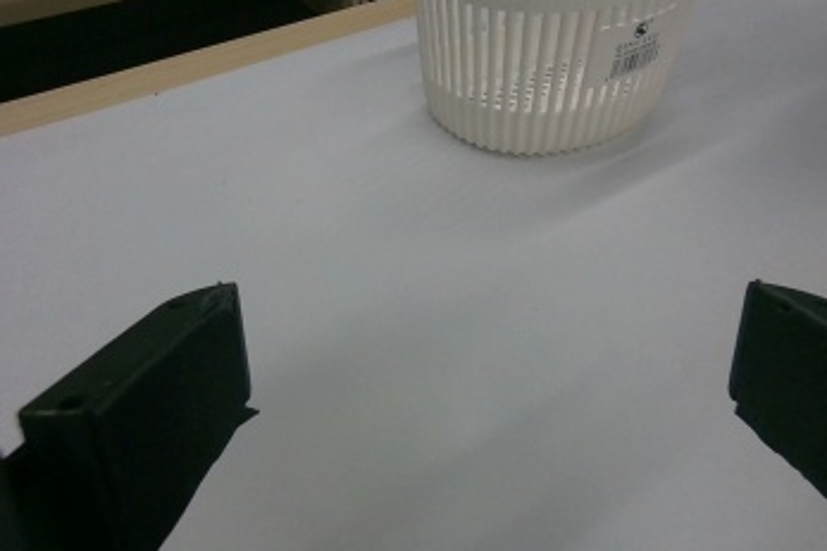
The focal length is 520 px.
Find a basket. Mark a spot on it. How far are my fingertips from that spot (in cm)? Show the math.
Where the fingertips would meet: pixel (494, 294), depth: about 11.2 cm
Basket: pixel (544, 70), depth: about 24.8 cm
Ahead = object depth - fingertip depth = 24.8 - 11.2 = 13.6 cm
Right of the fingertips: about 3.7 cm
Down from the fingertips: about -10.0 cm
Distance = sqrt(ahead^2 + right^2 + down^2) = sqrt(13.6^2 + 3.7^2 + (-10.0)^2) = 17.3 cm
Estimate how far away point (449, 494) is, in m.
0.172
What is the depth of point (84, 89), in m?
0.388
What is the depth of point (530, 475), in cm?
17.6
